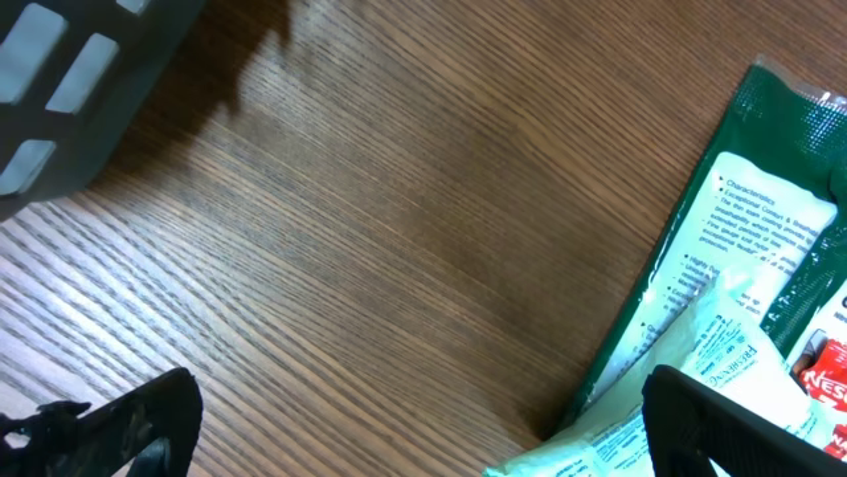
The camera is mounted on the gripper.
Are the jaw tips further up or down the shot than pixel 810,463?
Up
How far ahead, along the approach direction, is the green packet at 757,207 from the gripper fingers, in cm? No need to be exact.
Roughly 9 centimeters
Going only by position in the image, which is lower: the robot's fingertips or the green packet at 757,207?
The robot's fingertips
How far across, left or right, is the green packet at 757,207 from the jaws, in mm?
Right 138 millimeters
